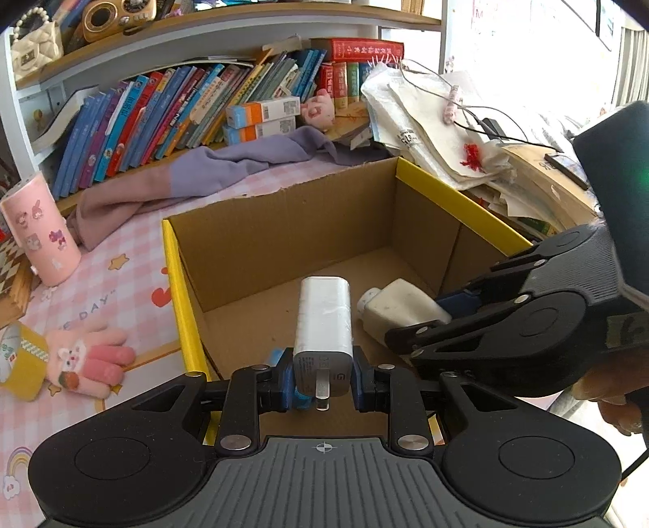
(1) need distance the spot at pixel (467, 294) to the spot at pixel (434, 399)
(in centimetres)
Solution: 11.7 cm.
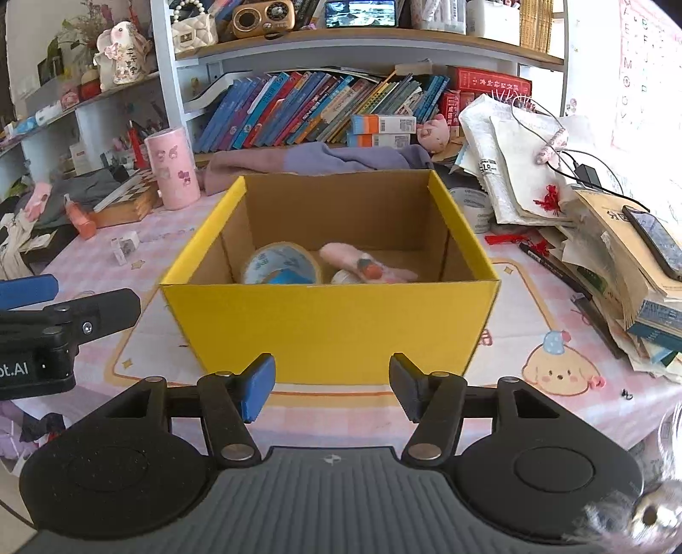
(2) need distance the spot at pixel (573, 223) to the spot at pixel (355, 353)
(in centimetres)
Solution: 42.3 cm.
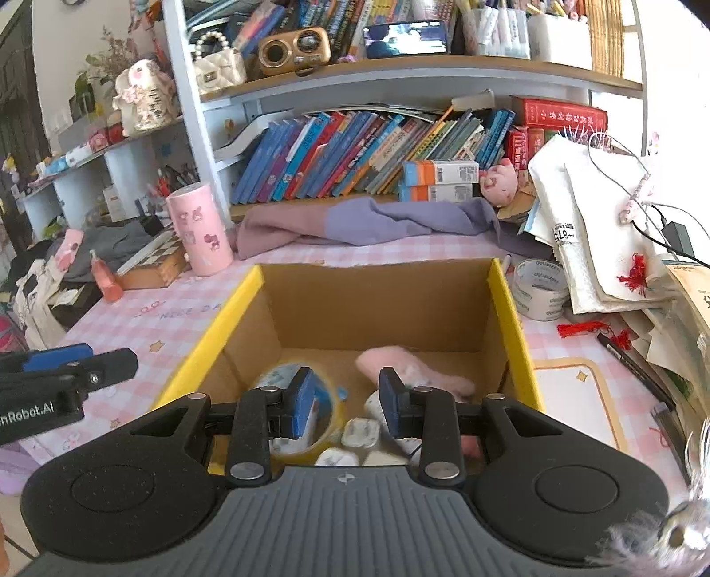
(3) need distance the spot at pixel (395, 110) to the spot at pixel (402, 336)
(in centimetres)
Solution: 47.2 cm.
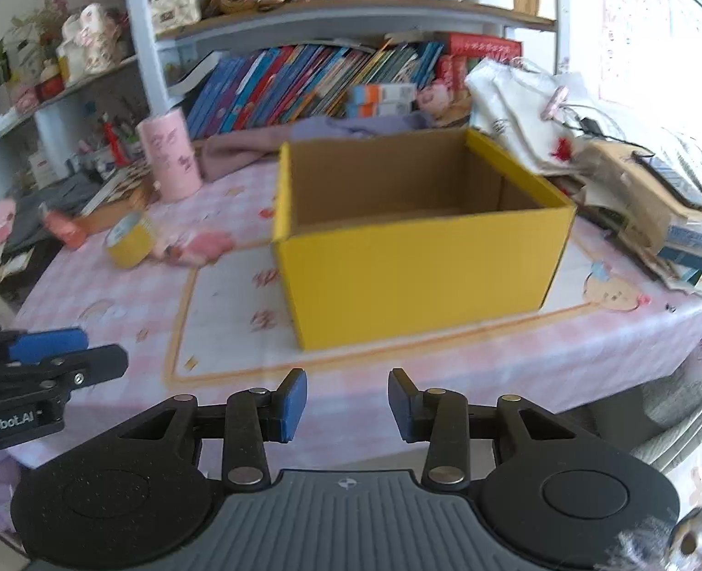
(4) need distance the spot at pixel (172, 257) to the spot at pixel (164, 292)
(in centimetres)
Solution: 5.4 cm.
